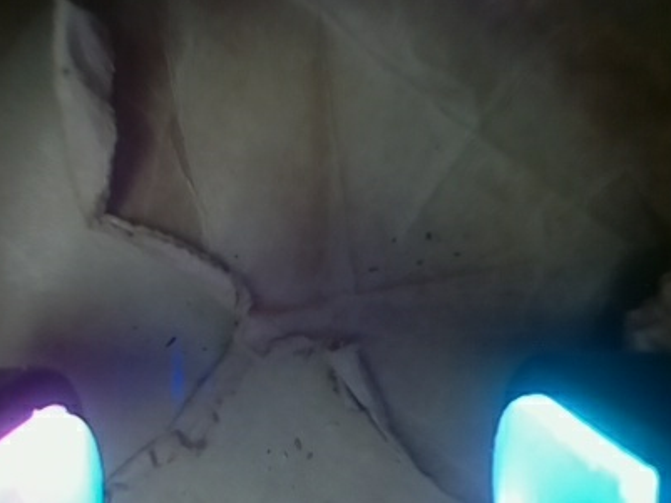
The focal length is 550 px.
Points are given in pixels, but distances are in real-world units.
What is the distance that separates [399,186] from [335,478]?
0.184 ft

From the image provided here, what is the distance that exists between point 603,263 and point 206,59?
0.282 ft

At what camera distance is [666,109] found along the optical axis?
0.350 ft

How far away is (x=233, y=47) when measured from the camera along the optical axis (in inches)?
3.68

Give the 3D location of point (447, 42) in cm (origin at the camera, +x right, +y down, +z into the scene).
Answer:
(2.1, -3.9, 10.3)

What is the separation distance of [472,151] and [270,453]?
6.8 cm

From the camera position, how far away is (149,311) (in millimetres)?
97

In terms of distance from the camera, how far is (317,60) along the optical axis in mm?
98

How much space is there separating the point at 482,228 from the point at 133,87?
0.227ft

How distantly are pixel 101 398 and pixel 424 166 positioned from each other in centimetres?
7.3

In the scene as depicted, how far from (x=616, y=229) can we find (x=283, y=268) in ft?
0.221

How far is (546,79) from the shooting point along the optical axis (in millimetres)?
107

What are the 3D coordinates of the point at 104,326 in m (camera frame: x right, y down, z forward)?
(-0.041, 0.014, 0.095)

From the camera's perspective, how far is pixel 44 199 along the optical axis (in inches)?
3.58

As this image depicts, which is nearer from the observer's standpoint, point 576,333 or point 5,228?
point 5,228

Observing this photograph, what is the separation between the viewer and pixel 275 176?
97 mm

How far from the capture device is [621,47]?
0.103 meters

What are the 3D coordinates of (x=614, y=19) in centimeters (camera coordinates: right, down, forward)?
(5.2, -4.2, 10.1)

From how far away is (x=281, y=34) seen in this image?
96 mm
